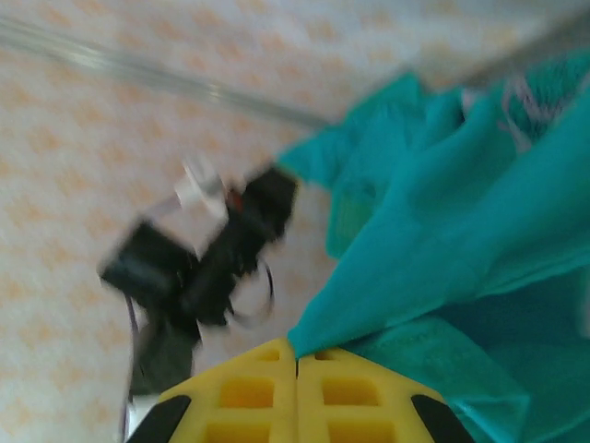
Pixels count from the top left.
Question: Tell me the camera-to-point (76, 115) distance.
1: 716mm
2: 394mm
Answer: 1

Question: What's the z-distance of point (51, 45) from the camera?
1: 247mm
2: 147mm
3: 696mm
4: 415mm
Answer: 3

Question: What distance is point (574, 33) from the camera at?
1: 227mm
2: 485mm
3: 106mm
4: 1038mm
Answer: 2

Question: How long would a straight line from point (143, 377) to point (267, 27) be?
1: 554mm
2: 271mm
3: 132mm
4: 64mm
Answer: 1

